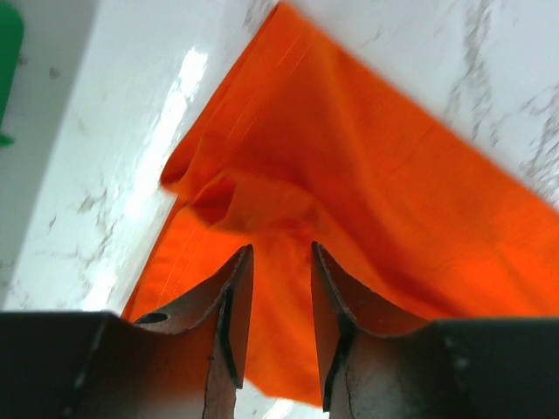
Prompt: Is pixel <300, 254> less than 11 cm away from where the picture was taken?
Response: no

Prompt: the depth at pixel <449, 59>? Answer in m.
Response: 0.151 m

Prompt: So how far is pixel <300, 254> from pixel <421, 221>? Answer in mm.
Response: 67 mm

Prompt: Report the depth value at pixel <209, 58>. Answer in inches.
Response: 5.7 in

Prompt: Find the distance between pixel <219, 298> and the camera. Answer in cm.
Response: 8.8 cm

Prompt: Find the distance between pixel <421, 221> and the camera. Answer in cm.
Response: 18.2 cm

